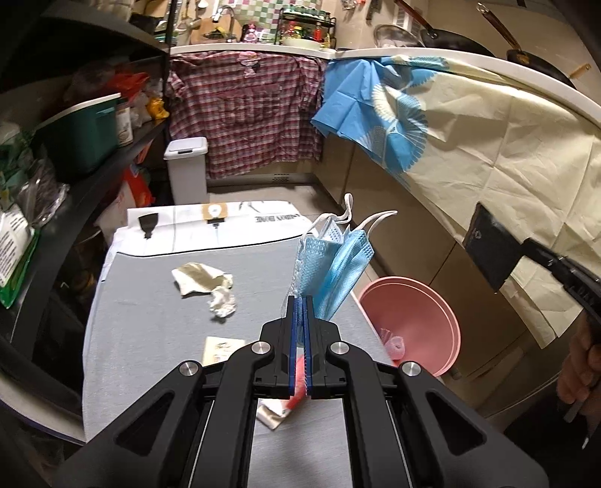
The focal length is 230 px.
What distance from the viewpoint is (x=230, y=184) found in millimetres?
1270

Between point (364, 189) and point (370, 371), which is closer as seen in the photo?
point (370, 371)

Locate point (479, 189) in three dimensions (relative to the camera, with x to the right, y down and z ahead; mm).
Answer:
(381, -117, 375)

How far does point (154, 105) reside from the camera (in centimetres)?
76.0

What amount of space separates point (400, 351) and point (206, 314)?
0.486 m

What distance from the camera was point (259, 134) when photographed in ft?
3.573

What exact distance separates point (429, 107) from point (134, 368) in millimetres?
781

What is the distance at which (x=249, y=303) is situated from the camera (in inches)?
14.13

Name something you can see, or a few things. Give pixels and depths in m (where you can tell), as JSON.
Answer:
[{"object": "white tissue", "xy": [224, 304], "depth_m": 0.332}, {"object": "pink basin", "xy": [446, 320], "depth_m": 0.433}, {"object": "red wrapper", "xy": [297, 394]}, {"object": "grey table", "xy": [149, 338], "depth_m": 0.270}, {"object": "crumpled paper", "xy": [198, 280], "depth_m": 0.360}, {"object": "plaid shirt", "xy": [248, 112], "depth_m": 0.995}]

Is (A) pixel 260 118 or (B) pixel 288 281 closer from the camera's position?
(B) pixel 288 281

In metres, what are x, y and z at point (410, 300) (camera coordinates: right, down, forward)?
(0.267, 0.136, 0.510)

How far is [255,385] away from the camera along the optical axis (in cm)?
6.3

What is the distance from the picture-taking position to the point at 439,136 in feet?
1.451

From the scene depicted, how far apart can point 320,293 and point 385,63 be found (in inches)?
32.46

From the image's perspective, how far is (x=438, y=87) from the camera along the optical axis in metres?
0.395

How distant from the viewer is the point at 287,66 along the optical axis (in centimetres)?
89.3

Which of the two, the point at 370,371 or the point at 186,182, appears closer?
the point at 370,371

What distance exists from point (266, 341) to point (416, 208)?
669mm
